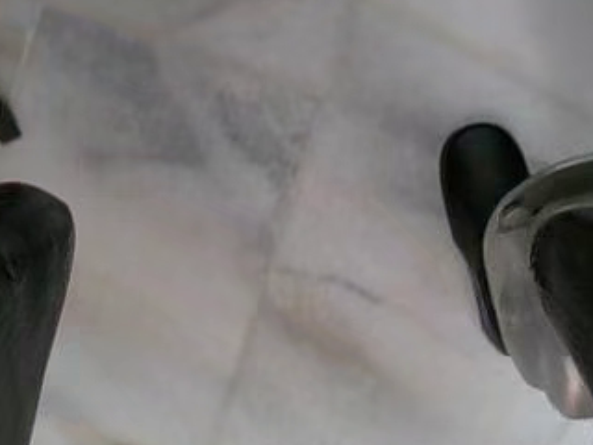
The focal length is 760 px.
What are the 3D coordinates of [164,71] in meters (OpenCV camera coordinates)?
(-0.115, -0.132, 0.638)

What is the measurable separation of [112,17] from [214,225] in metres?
0.202

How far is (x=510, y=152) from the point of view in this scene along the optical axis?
1.962 ft

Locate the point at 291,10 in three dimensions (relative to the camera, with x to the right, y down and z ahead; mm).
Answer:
(-3, -179, 616)

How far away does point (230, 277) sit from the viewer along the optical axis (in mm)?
663

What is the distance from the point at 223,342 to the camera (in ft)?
2.214

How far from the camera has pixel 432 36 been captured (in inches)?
23.93

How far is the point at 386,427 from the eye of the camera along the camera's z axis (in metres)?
0.671

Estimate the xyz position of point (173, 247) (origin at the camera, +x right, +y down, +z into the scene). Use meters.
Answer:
(-0.110, 0.021, 0.665)

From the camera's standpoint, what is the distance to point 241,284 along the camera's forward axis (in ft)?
2.177

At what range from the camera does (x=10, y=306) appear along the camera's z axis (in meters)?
0.075

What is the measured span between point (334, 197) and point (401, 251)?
0.073 metres

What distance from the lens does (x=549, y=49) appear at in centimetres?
60.0

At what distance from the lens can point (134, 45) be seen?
2.090ft

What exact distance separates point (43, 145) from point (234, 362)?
261 millimetres

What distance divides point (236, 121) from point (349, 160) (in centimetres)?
10.3

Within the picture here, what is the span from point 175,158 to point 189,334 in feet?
0.524

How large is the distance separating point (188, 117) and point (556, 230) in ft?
1.856
